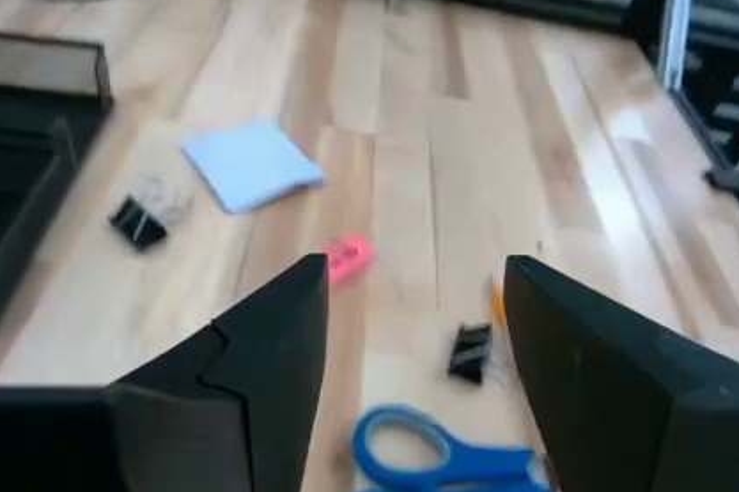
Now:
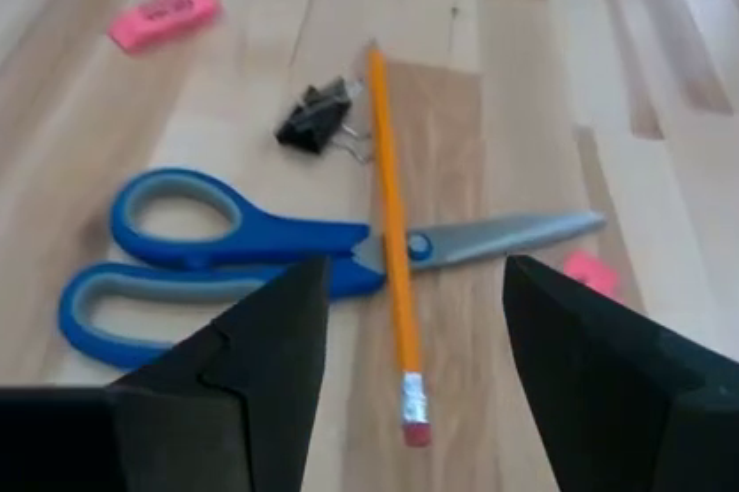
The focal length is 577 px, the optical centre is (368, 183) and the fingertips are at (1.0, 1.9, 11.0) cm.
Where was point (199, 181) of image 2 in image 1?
[411, 419]
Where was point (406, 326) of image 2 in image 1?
out of view
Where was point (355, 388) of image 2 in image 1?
out of view
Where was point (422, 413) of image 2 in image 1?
out of view
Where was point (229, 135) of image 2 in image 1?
[410, 370]
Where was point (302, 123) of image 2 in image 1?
[468, 361]
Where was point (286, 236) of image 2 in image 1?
[481, 462]
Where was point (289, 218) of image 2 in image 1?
[482, 448]
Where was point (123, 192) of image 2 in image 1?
[358, 429]
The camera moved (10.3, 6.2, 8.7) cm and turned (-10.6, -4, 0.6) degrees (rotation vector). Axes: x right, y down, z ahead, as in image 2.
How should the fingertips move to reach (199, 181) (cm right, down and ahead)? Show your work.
In image 1: (411, 419)
Lens distortion: small
With the camera's turn undone = (411, 419) rotated by (10.6, 4, -0.6) degrees = (450, 303)
Disparity in x = 450 − 199 = 251 px
Pixels from centre = 450 − 368 = 82 px
Depth = (focal length × move right − pixels from centre × move ahead) ÷ disparity = (577 × 10.3 − 82 × 8.7) ÷ 251 = (5943.1 − 713.4) ÷ 251 = 5229.7 ÷ 251 = 20.8 cm
Right of the camera = (x − centre x) × depth ÷ focal length = (199 − 368) × 20.8 ÷ 577 = -6.1 cm
Down from the camera = (y − centre y) × depth ÷ focal length = (181 − 183) × 20.8 ÷ 577 = -0.1 cm
Offset = (right, down, depth) − fingertips = (-6.1, -0.1, 20.8) − (1.0, 1.9, 11.0) = (-7.1, -2.0, 9.8) cm
Between the fingers? no
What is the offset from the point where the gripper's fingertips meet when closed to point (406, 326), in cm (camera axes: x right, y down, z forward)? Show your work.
In image 1: out of view, so can't triangulate
Depth by eye ≈ 17.7 cm
Right of the camera = (x − centre x) × depth ÷ focal length = (406 − 368) × 17.7 ÷ 577 = 1.2 cm
Down from the camera = (y − centre y) × depth ÷ focal length = (326 − 183) × 17.7 ÷ 577 = 4.4 cm
Offset = (right, down, depth) − fingertips = (1.2, 4.4, 17.7) − (1.0, 1.9, 11.0) = (0.2, 2.5, 6.7) cm
Between the fingers? no
